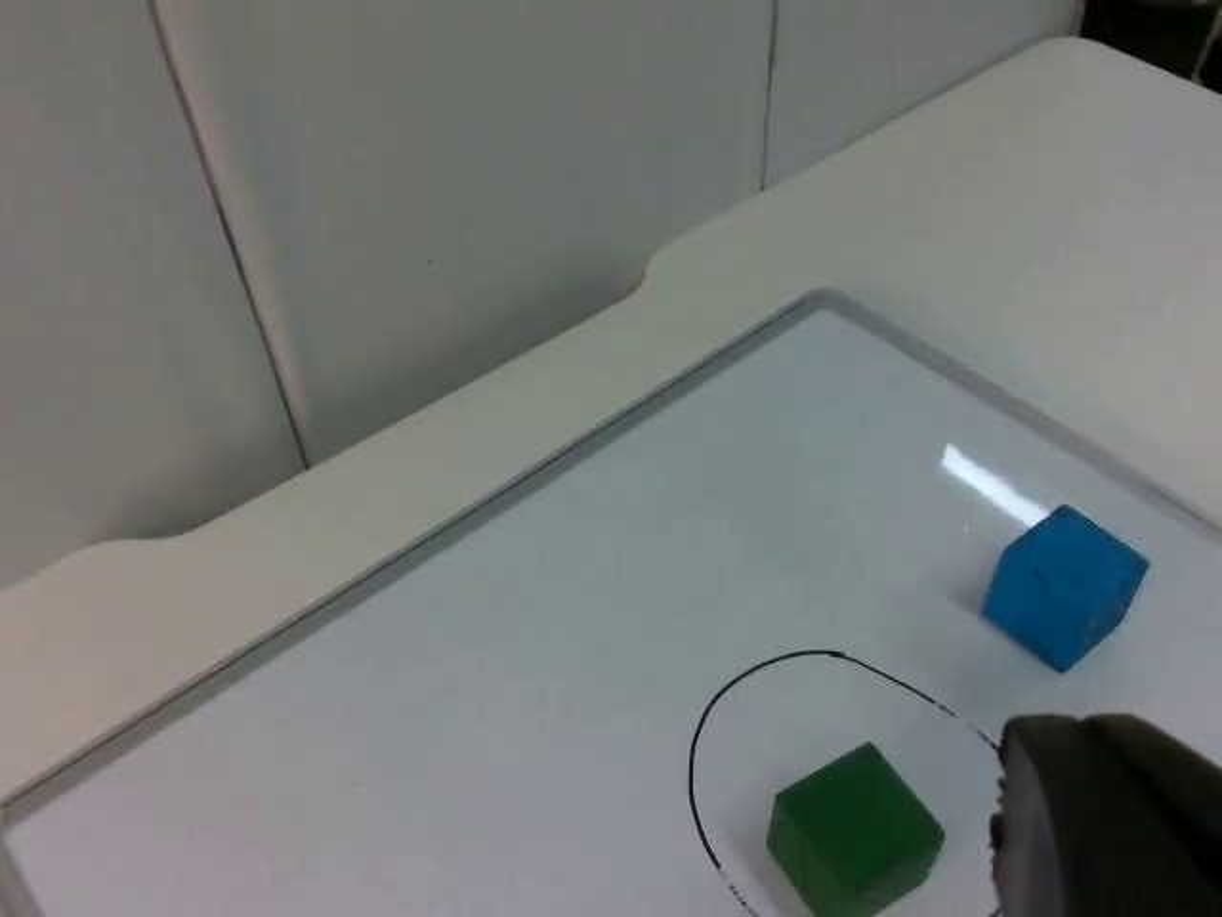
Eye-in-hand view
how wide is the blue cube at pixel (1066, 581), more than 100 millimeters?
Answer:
no
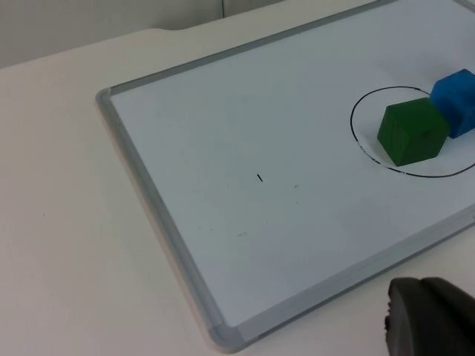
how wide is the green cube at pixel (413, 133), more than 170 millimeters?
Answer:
no
